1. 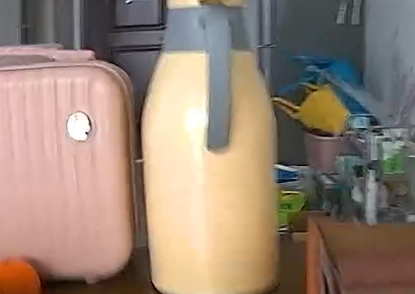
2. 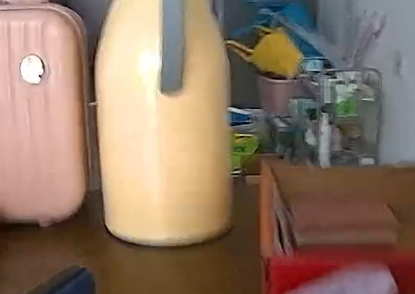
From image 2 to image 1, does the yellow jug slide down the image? yes
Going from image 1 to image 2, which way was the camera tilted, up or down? down
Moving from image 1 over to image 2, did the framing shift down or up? down
